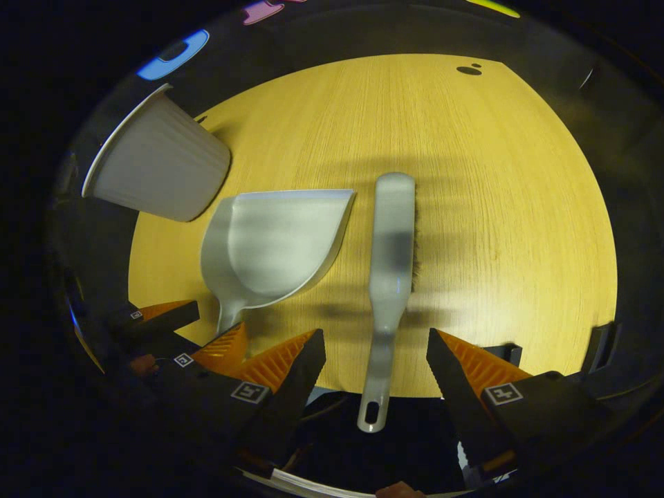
At what distance from the camera does the spot at <206, 191> appear? (in millimeters) No need to be exact. Answer in a sentence.
Answer: The depth of the spot at <206, 191> is 321 mm.
Depth order question: does the spot at <435, 132> come after the spot at <483, 211> going away from the camera?
Answer: Yes
How far back from the lens is the broom seen at <391, 256>? (in millimeters) No need to be exact. Answer in a sentence.
Answer: As far as I can tell, the broom seen at <391, 256> is 188 mm from the camera.
